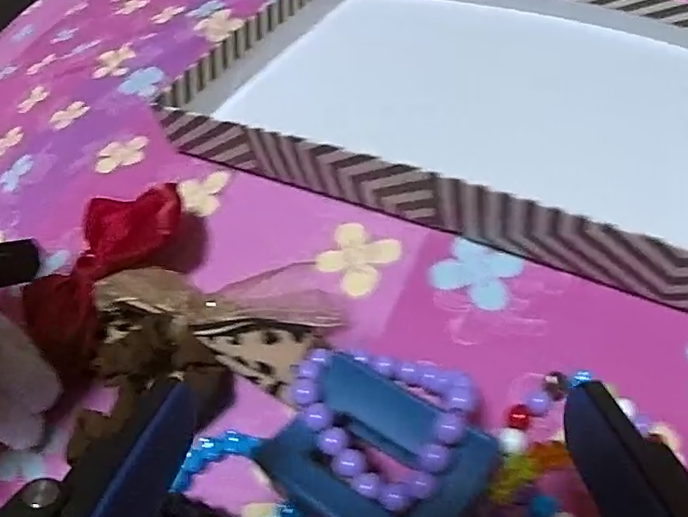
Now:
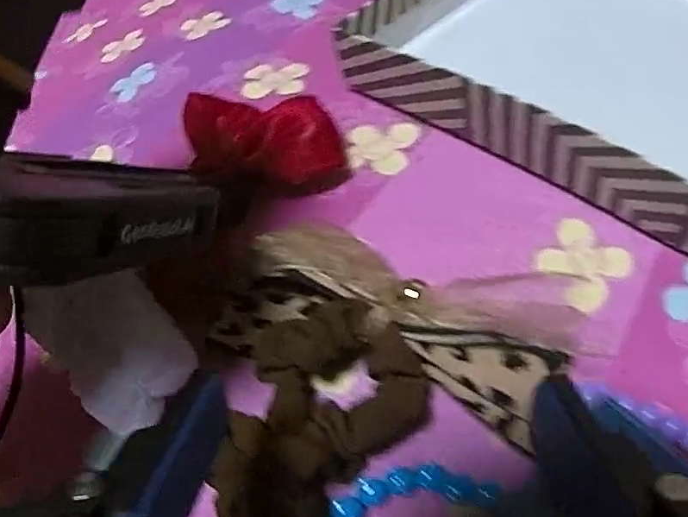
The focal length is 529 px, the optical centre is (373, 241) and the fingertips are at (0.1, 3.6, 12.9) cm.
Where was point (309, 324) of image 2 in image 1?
[129, 337]
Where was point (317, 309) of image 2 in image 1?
[132, 325]
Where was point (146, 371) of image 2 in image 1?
[26, 396]
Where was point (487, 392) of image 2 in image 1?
[255, 365]
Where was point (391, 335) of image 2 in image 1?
[188, 335]
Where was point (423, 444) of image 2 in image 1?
[229, 418]
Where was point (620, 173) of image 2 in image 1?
[375, 175]
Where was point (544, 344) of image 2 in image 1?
[297, 321]
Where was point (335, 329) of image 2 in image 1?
[151, 338]
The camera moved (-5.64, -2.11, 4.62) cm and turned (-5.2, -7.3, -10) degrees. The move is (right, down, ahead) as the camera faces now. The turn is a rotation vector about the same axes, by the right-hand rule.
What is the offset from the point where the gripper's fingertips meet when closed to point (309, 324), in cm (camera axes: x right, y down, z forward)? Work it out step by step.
Match in image 1: (129, 337)
Lens distortion: too large to triangulate
Depth by eye ≈ 16.4 cm
Right of the camera = (x − centre x) × depth ÷ focal length = (309 − 373) × 16.4 ÷ 529 = -2.0 cm
Down from the camera = (y − centre y) × depth ÷ focal length = (324 − 241) × 16.4 ÷ 529 = 2.6 cm
From the fingertips = (right, down, depth) − fingertips = (-2.0, 2.6, 16.4) − (0.1, 3.6, 12.9) = (-2.1, -1.0, 3.5) cm
Between the fingers? no
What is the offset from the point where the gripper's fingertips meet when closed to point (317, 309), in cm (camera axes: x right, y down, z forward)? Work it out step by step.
Match in image 1: (132, 325)
Lens distortion: too large to triangulate
Depth by eye ≈ 17.2 cm
Right of the camera = (x − centre x) × depth ÷ focal length = (317 − 373) × 17.2 ÷ 529 = -1.8 cm
Down from the camera = (y − centre y) × depth ÷ focal length = (309 − 241) × 17.2 ÷ 529 = 2.2 cm
From the fingertips = (right, down, depth) − fingertips = (-1.8, 2.2, 17.2) − (0.1, 3.6, 12.9) = (-1.9, -1.4, 4.3) cm
Between the fingers? no
